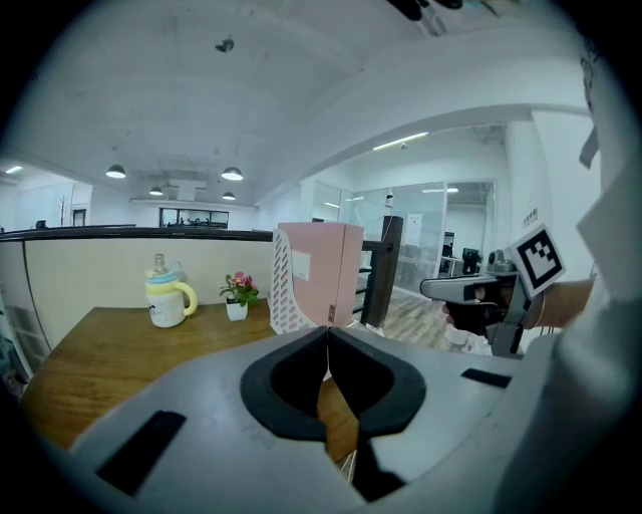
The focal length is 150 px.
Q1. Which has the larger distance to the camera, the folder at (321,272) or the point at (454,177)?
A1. the point at (454,177)

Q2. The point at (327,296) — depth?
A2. 0.9 feet

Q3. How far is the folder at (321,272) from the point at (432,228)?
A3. 10.1 feet

